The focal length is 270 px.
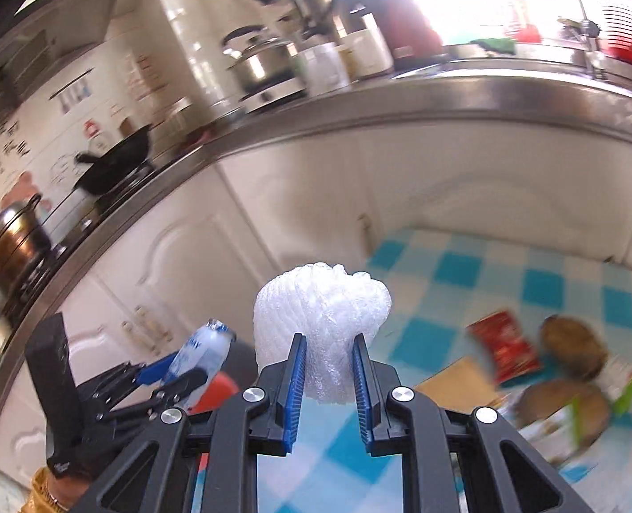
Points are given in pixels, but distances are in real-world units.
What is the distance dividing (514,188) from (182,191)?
66.3cm

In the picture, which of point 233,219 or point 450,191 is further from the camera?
point 233,219

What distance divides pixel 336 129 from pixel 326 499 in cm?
44.0

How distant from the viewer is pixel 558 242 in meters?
0.25

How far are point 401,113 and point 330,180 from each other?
7.46 inches

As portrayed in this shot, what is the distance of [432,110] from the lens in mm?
256

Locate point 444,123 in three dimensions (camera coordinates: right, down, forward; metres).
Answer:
(0.145, -0.158, 0.267)

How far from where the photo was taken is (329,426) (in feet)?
0.70

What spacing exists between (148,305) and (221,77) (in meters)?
0.83

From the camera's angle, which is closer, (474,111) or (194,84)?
(474,111)

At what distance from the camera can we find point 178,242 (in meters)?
0.62

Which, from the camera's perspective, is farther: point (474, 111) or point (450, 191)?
point (450, 191)

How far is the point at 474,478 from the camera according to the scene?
1.72 inches

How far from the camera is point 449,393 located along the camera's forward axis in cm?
18.2

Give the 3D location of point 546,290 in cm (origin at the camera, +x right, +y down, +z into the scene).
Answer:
(25.5, 3.3, 22.2)

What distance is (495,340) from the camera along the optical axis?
0.20 metres

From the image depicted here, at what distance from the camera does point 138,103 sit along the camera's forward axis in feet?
2.72

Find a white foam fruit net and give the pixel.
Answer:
(322, 308)
